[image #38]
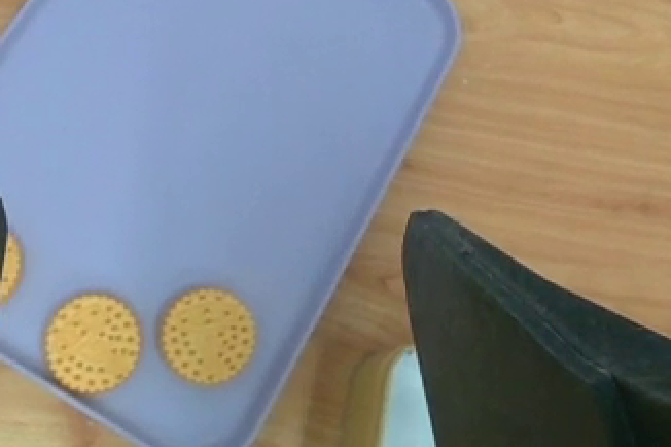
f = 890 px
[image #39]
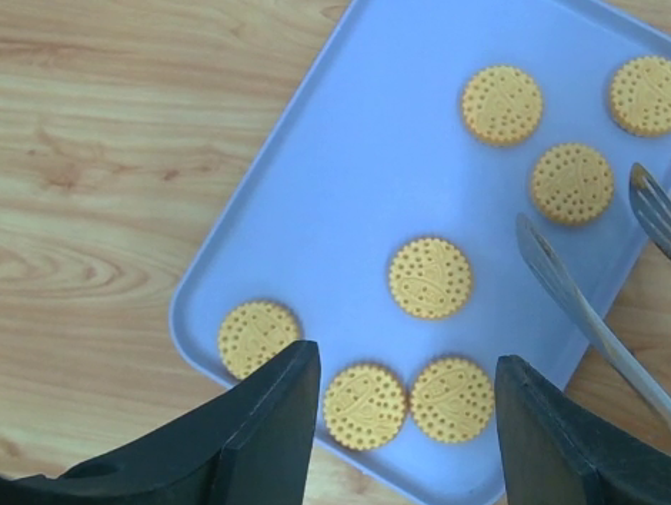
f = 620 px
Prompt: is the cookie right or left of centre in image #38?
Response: left

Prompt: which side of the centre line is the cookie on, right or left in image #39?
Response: right

